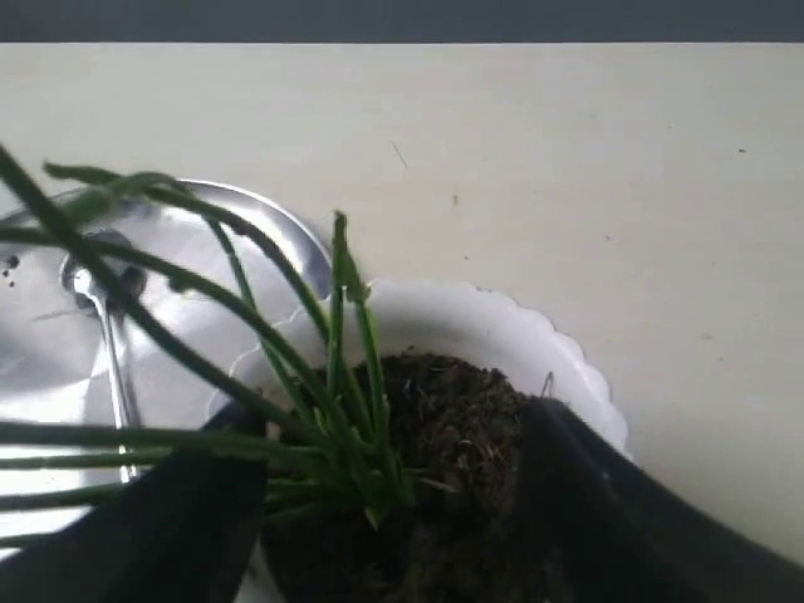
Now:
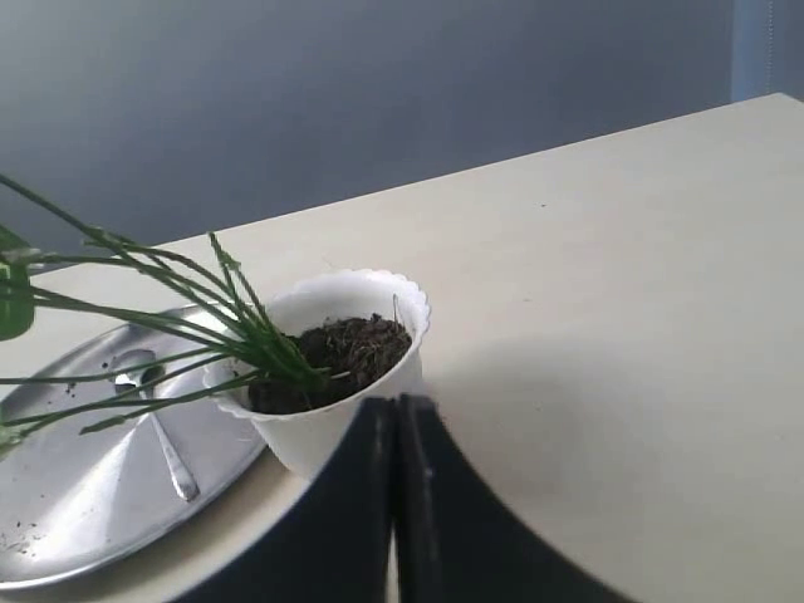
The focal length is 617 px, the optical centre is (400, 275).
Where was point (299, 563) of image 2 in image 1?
on the gripper
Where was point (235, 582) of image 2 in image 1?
on the gripper
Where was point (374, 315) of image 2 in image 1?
[495, 372]
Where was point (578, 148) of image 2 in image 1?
[798, 56]
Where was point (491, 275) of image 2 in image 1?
[649, 264]
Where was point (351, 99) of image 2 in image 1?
out of view
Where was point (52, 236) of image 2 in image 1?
out of view
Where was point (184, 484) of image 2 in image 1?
hidden
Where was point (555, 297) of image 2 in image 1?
[754, 344]
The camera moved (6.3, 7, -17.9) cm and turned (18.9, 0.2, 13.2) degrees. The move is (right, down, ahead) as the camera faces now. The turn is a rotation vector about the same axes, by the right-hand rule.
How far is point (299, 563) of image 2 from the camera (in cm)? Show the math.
Same point in image 1: it moves with the camera, so can't triangulate
Depth ≈ 6.5 cm
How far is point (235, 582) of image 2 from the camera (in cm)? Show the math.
Same point in image 1: it moves with the camera, so can't triangulate
Depth ≈ 6.1 cm
